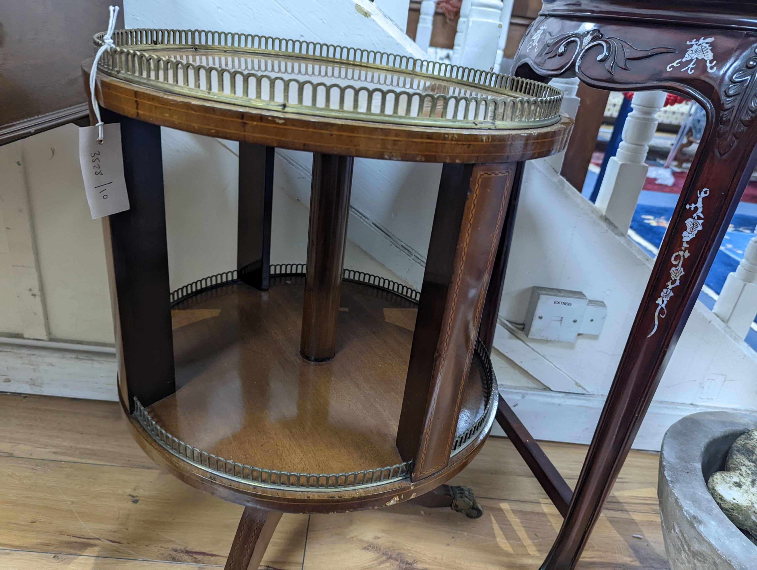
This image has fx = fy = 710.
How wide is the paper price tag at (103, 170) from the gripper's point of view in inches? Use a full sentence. Side to side, the width of the paper price tag at (103, 170) is about 1.5 inches.
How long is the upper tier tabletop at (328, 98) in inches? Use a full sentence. Tip to tip, the upper tier tabletop at (328, 98) measures about 16.1 inches.
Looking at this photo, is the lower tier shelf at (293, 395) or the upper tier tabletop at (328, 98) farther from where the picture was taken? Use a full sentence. Of the lower tier shelf at (293, 395) and the upper tier tabletop at (328, 98), the more distant from the viewpoint is the lower tier shelf.
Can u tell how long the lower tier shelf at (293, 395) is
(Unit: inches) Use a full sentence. Along its longest axis, the lower tier shelf at (293, 395) measures 17.3 inches.
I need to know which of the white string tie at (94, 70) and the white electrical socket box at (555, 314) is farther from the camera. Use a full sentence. Comparing the white string tie at (94, 70) with the white electrical socket box at (555, 314), the object at greater depth is the white electrical socket box.
